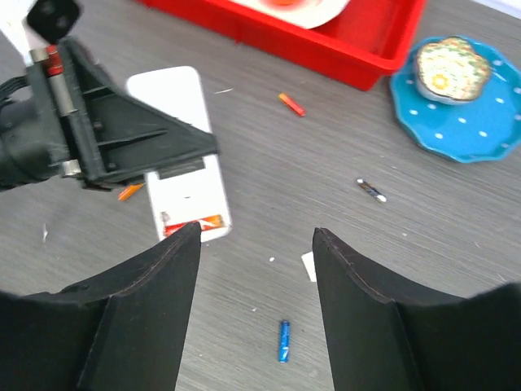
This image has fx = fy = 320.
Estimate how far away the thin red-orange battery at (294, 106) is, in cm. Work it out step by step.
Real span ≈ 4.5 cm
Edges: (279, 94), (304, 114)
Span in the image = √((304 - 279)² + (114 - 94)²) = 32 px
Depth = focal length · real span / span in the image = 320 · 4.5 / 32 = 45.0 cm
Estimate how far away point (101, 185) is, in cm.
22.7
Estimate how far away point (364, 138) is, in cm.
43.6
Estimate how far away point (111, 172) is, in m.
0.21
